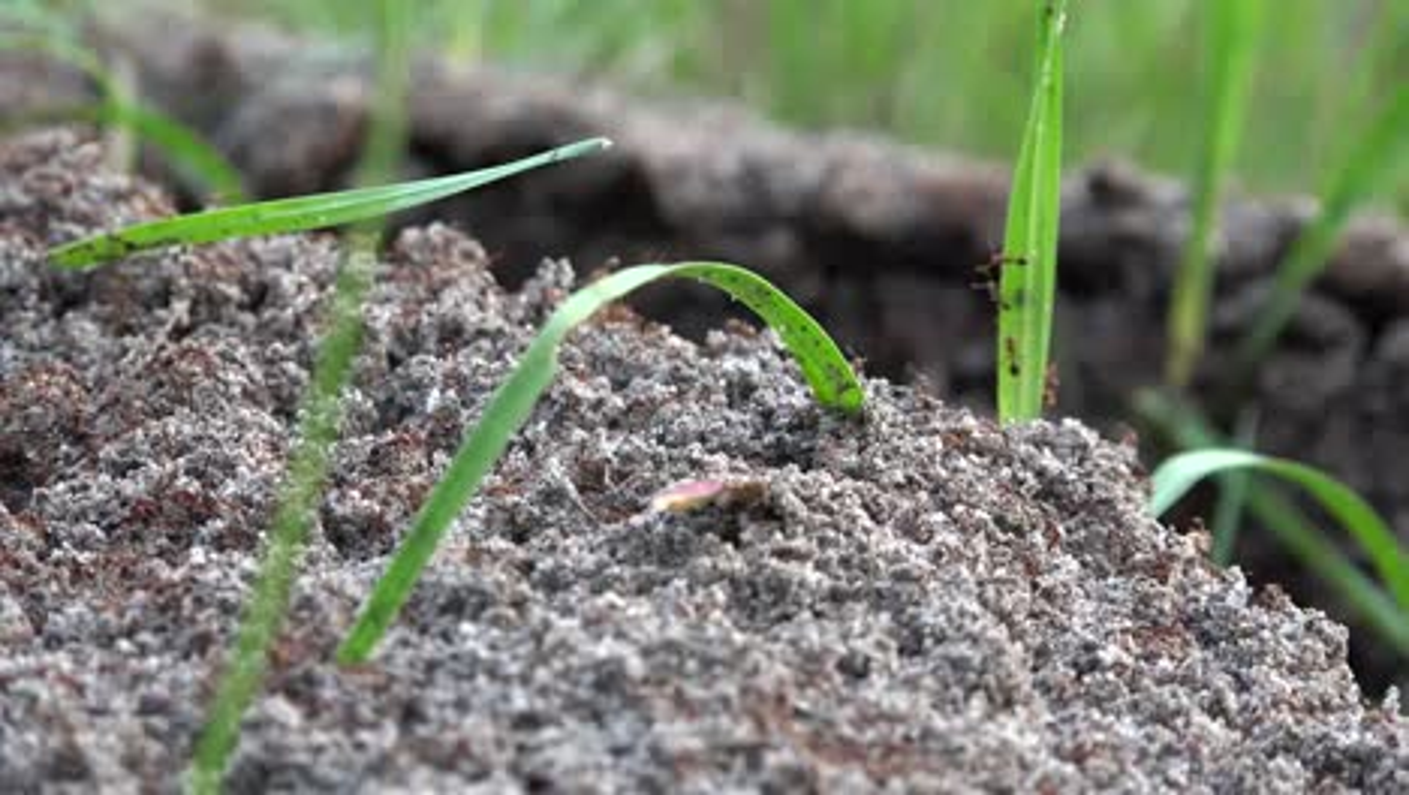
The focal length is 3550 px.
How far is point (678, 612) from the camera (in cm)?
43.5
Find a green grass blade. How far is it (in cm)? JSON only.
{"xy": [296, 212], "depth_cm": 47.9}
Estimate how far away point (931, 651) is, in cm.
44.4
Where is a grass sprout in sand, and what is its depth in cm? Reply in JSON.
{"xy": [531, 389], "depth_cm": 42.9}
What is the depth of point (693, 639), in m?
0.43
